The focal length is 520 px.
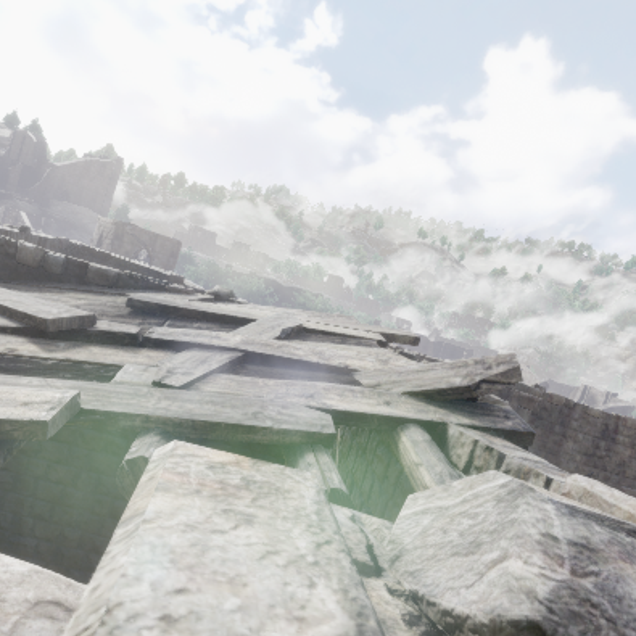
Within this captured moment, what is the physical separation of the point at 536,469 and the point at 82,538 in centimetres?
956

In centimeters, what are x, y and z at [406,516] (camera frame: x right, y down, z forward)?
(20, 47, 124)

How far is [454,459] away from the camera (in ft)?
16.9

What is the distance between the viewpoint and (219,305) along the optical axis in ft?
31.8

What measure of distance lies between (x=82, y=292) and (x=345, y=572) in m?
9.77

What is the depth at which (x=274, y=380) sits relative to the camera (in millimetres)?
5871

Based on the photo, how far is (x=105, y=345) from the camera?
6.25 meters

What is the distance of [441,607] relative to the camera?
0.93 metres

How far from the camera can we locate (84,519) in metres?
10.2

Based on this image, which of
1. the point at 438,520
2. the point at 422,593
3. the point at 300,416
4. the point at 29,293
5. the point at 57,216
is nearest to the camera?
the point at 422,593

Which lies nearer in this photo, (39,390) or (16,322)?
(39,390)

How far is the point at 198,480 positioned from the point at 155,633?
0.47 metres

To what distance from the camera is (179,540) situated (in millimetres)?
840

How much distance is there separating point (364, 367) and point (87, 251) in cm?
1546

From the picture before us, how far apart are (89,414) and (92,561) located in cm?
774

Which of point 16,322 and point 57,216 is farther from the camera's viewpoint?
point 57,216

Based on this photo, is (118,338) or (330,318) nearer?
(118,338)

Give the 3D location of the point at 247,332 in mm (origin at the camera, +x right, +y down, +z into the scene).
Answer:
(-1076, 222, 7577)

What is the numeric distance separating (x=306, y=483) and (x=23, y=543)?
37.7ft

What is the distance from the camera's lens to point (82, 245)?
19006 millimetres

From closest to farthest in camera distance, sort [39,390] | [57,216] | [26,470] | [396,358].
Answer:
[39,390] → [396,358] → [26,470] → [57,216]

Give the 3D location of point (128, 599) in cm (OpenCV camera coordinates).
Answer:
(-25, 37, 66)

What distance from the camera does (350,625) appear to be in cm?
76
